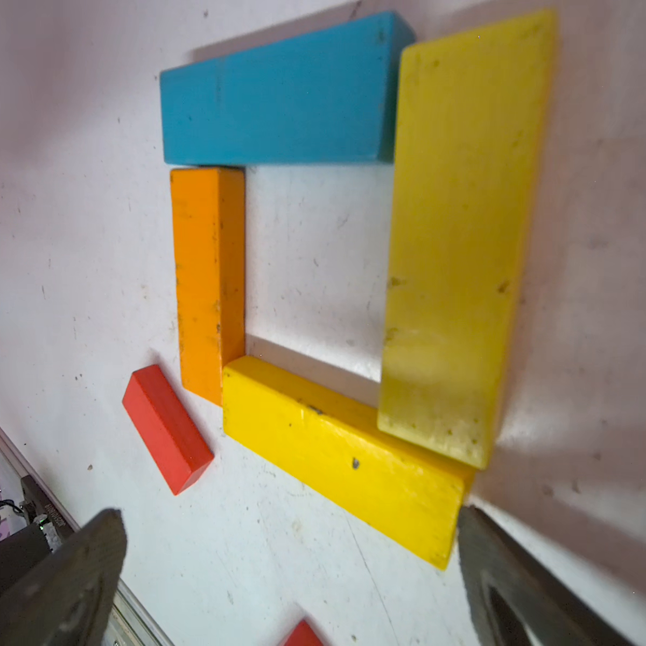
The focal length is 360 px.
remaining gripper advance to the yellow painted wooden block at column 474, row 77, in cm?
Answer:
Still 2.6 centimetres.
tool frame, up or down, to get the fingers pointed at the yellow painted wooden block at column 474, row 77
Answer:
It's up in the gripper's frame.
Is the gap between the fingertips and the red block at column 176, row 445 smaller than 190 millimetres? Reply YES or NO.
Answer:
YES
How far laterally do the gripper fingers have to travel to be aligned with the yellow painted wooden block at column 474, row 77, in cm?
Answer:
Something like 3.6 centimetres right.
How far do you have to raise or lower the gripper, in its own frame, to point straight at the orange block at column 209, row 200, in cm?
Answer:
Shift 6.6 centimetres up.
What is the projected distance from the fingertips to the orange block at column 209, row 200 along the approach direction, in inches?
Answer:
2.9 inches from the fingertips.
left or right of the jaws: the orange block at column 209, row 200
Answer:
For the orange block at column 209, row 200, it's left.
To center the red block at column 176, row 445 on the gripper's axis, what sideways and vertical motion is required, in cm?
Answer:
Move the gripper 6.2 centimetres left and 4.4 centimetres down.
